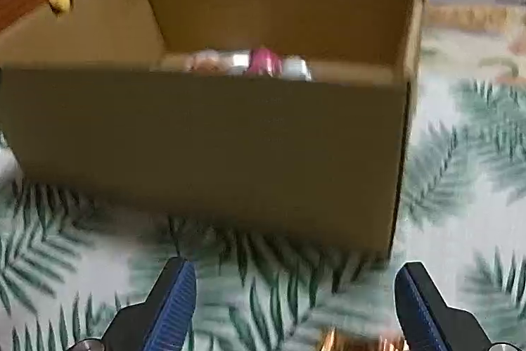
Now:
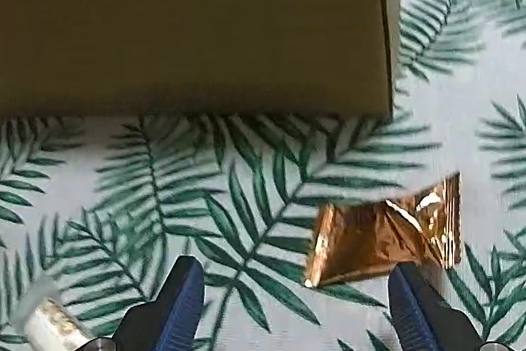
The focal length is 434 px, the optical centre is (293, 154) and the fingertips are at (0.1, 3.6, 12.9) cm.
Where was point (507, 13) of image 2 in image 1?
[500, 161]
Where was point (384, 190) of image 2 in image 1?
[376, 325]
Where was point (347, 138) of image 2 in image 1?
[350, 272]
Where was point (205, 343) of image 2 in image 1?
out of view
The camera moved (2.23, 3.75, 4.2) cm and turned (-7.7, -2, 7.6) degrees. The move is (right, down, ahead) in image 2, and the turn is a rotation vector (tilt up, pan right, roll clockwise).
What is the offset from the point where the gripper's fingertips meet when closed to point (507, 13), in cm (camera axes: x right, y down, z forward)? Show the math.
Match in image 1: (500, 161)
Lens distortion: too large to triangulate
Depth by eye ≈ 24.7 cm
Right of the camera ≈ 13.9 cm
Down from the camera ≈ -9.2 cm
Offset = (right, down, depth) - fingertips = (13.9, -9.2, 24.7) - (0.1, 3.6, 12.9) = (13.8, -12.8, 11.8) cm
Between the fingers? no
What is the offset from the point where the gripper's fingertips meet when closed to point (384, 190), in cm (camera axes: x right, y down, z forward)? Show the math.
Match in image 1: (376, 325)
Lens distortion: too large to triangulate
Depth by eye ≈ 18.0 cm
Right of the camera = (x - centre x) * depth / focal length = (384 - 293) * 18.0 / 434 = 3.8 cm
Down from the camera = (y - centre y) * depth / focal length = (190 - 154) * 18.0 / 434 = 1.5 cm
Offset = (right, down, depth) - fingertips = (3.8, 1.5, 18.0) - (0.1, 3.6, 12.9) = (3.7, -2.1, 5.1) cm
Between the fingers? no
